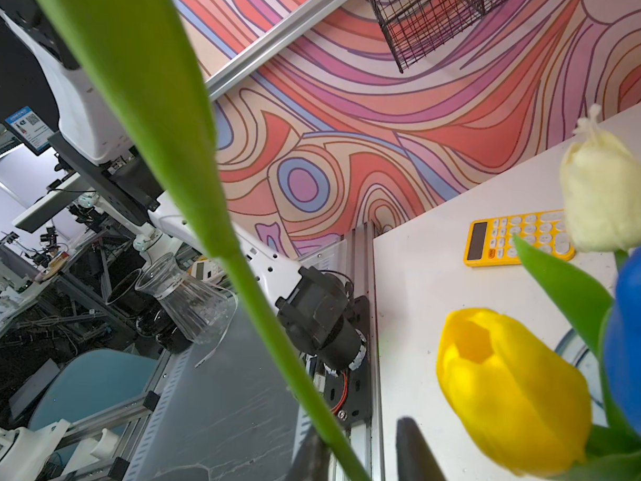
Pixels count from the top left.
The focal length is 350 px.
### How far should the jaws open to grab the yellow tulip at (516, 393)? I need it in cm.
about 2.9 cm

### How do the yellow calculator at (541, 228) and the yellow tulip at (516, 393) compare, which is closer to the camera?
the yellow tulip

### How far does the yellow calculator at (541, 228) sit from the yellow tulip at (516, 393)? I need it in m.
about 0.460 m

